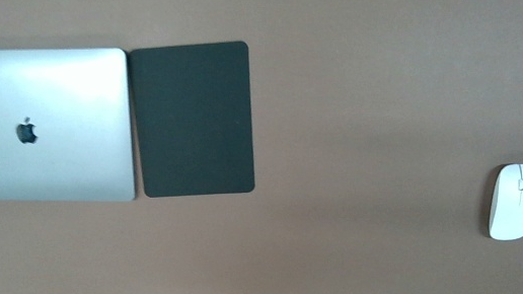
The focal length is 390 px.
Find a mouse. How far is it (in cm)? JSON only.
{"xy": [516, 195], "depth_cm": 53.9}
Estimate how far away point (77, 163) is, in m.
0.563
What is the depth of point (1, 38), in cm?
52.7
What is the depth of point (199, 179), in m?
0.571
